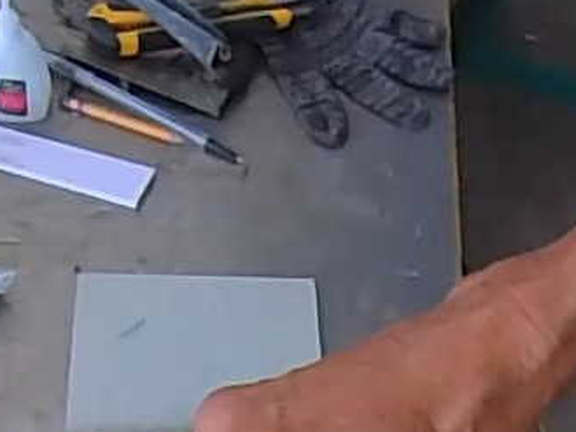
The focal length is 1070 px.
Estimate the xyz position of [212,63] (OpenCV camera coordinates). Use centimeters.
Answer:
(-4.8, -9.8, 68.5)

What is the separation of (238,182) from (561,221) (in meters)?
1.161

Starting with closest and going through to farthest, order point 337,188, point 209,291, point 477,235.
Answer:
point 209,291, point 337,188, point 477,235

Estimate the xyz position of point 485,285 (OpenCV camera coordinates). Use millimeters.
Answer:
(60, 21, 333)

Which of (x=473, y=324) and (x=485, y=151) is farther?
(x=485, y=151)

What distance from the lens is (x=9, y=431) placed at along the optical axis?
554 mm

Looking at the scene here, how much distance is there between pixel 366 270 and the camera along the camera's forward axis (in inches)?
25.33

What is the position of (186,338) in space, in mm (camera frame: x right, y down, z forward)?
(-57, 68, 597)

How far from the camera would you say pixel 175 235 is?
25.26 inches

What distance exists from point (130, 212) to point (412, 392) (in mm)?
379

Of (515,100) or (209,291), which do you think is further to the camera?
(515,100)

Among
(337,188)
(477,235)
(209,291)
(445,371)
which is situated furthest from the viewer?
(477,235)

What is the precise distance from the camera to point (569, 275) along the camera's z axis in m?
0.324

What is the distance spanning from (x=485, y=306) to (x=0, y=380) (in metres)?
0.332

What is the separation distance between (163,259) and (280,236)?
0.240 ft

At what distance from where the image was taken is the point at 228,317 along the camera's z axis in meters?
0.609

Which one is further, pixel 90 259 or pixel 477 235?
pixel 477 235

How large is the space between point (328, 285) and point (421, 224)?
7.6 cm

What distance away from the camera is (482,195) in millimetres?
1760

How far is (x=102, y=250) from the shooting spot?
2.059ft

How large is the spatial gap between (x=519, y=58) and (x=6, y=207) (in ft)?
4.321

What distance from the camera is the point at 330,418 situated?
0.294m

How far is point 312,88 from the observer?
0.722 meters
